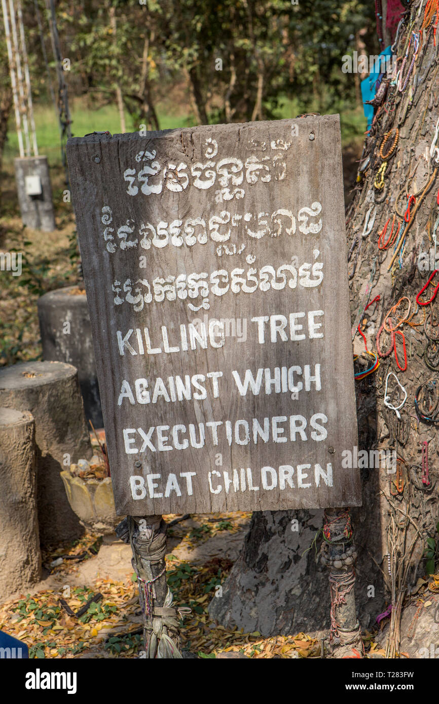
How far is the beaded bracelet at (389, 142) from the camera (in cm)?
325.0
